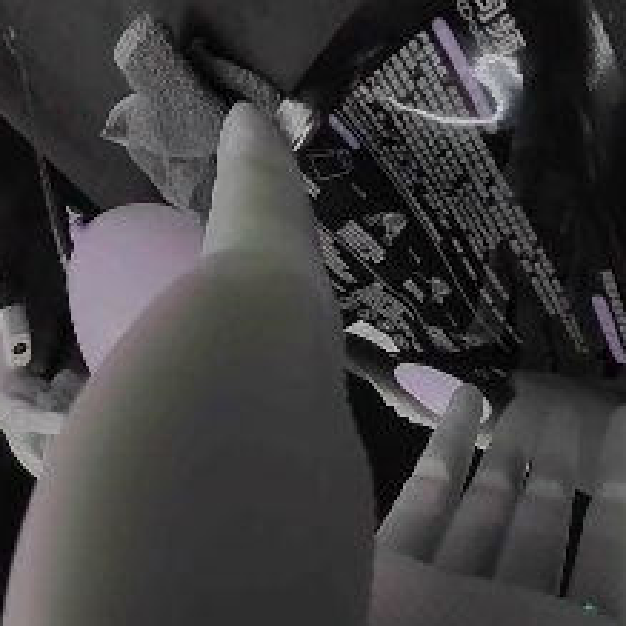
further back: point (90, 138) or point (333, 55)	point (90, 138)
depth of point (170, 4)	142 millimeters
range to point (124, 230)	296 millimeters
